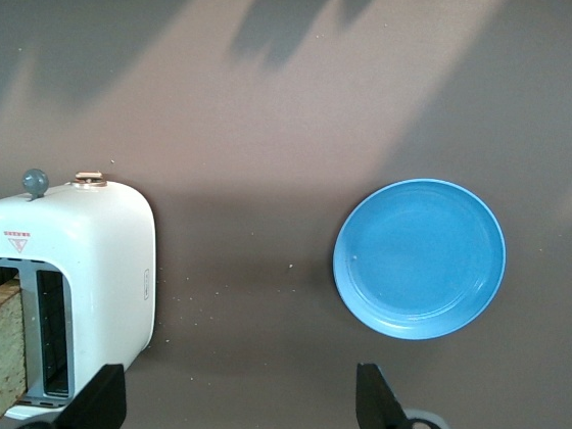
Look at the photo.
1. What direction should the gripper shift laterally to get farther from the blue plate seen at 419,258? Answer in JSON.
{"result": "left"}
2. is the white toaster within 400 mm of the gripper fingertips, measured straight-line? Answer in JSON.
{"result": true}
